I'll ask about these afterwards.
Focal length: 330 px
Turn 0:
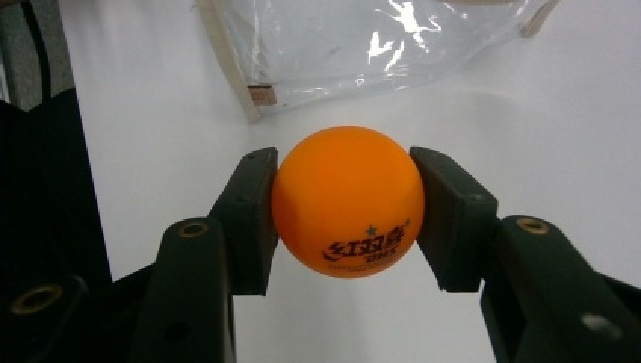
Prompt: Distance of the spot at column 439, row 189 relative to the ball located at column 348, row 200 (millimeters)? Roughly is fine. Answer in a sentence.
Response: In the real scene, the ball located at column 348, row 200 and the spot at column 439, row 189 are separated by 24mm, point to point.

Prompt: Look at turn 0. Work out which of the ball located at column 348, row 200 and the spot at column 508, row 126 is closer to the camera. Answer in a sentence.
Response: Comparing the ball located at column 348, row 200 and the spot at column 508, row 126, the smaller distance from the camera belongs to the ball located at column 348, row 200.

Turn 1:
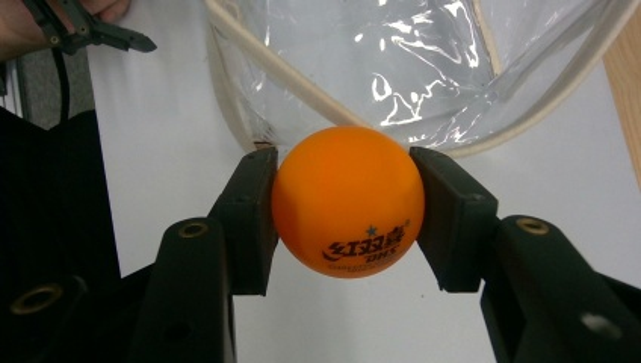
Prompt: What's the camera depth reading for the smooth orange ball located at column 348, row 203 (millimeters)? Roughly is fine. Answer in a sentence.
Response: The photo places the smooth orange ball located at column 348, row 203 at a depth of 82mm.

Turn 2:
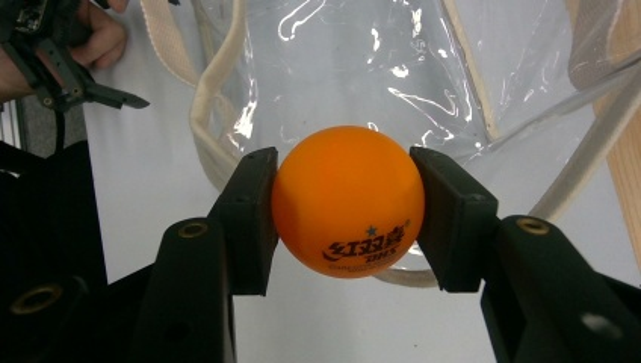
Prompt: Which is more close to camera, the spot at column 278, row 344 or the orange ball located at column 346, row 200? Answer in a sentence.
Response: In this photo, of the spot at column 278, row 344 and the orange ball located at column 346, row 200, the one closer to the camera is the orange ball located at column 346, row 200.

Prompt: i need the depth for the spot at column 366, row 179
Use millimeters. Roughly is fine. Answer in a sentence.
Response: The scene depth at the spot at column 366, row 179 is 84mm.

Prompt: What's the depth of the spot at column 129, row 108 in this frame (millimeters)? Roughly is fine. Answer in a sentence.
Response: The distance from the camera to the spot at column 129, row 108 is 344mm.

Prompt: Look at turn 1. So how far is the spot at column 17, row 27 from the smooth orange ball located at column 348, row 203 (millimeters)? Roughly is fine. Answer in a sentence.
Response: The direct distance between the spot at column 17, row 27 and the smooth orange ball located at column 348, row 203 works out to 382mm.

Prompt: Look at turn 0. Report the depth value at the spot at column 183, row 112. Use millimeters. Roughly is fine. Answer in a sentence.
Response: From where the picture was taken, the spot at column 183, row 112 is about 297mm away.

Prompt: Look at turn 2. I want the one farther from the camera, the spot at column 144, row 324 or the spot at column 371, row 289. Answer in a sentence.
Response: Between the spot at column 144, row 324 and the spot at column 371, row 289, the greater distance from the camera belongs to the spot at column 371, row 289.

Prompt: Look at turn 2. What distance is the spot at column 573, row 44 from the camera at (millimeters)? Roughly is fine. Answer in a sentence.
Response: The z-distance from the camera to the spot at column 573, row 44 is 301mm.

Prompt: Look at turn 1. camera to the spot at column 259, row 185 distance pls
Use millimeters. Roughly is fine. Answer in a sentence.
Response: The estimated depth of the spot at column 259, row 185 from the camera is 85mm.

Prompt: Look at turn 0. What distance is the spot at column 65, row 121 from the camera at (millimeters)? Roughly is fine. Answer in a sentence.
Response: The spot at column 65, row 121 appears at a camera distance of 442mm.

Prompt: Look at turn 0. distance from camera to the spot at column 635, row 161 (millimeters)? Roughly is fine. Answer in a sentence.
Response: The distance between the lens and the spot at column 635, row 161 is 255mm.

